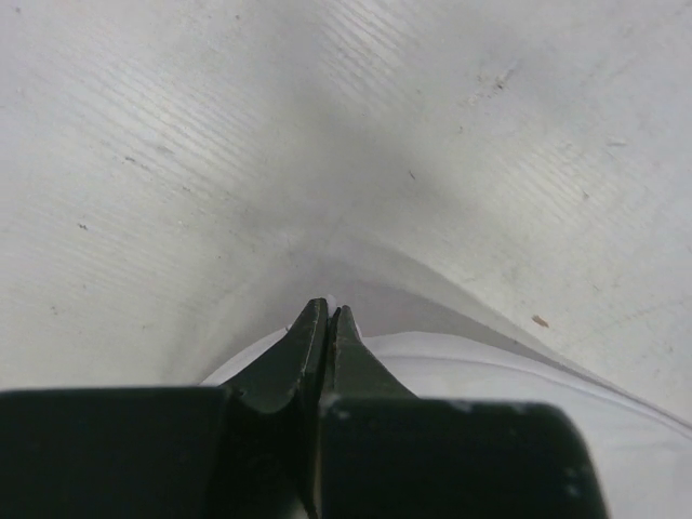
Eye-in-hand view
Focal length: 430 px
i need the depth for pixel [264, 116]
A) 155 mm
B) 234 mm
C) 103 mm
A
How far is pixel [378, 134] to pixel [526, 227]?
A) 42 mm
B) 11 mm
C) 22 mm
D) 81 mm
D
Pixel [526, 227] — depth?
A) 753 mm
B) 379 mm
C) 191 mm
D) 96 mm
C
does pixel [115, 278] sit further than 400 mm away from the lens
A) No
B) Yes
A
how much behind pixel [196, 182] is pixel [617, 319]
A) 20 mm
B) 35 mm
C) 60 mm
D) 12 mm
C
